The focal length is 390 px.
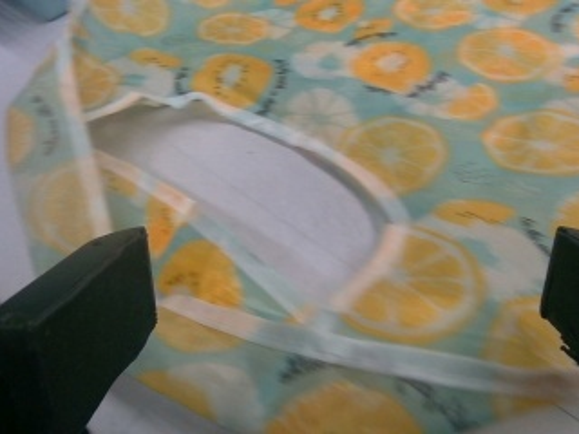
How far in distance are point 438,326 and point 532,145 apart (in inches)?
4.52

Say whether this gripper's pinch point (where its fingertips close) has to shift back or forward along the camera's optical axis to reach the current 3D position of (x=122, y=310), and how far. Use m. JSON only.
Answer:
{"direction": "back", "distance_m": 0.034}

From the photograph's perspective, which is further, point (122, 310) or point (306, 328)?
point (306, 328)

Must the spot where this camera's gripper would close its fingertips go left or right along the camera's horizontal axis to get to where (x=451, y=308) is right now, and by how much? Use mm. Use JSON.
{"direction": "right", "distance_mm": 30}

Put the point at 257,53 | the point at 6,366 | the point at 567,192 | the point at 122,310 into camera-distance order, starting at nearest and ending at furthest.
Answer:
the point at 6,366 → the point at 122,310 → the point at 567,192 → the point at 257,53

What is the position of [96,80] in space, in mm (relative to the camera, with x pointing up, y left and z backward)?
(79, 111, -231)

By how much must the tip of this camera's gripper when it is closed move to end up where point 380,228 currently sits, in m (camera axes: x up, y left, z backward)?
(0.001, -0.025, -0.057)

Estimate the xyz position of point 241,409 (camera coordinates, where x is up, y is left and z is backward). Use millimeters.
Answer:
(-51, 12, -104)

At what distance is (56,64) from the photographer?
210 mm

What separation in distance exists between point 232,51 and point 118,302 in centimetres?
21.0

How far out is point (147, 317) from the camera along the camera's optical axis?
8.8 centimetres

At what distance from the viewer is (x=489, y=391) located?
0.298 feet

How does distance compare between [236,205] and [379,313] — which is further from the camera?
[236,205]

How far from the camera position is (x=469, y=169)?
0.547 ft

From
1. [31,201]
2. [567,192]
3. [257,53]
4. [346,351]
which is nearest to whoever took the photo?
[346,351]

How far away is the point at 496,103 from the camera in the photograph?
0.20 meters

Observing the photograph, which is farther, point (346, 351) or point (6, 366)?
point (346, 351)

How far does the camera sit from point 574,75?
197 millimetres

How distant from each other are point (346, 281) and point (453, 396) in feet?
0.24

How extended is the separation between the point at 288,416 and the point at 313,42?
8.78 inches

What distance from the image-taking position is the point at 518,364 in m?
0.09

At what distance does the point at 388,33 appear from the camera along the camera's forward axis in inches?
9.71

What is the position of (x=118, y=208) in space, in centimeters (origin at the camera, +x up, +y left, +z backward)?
(0.4, 7.9, -18.6)

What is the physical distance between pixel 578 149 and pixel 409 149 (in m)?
0.07

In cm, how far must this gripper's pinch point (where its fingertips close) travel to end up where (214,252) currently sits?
5.2

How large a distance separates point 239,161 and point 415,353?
0.452 ft

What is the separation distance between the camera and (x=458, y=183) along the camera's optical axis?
0.16 m
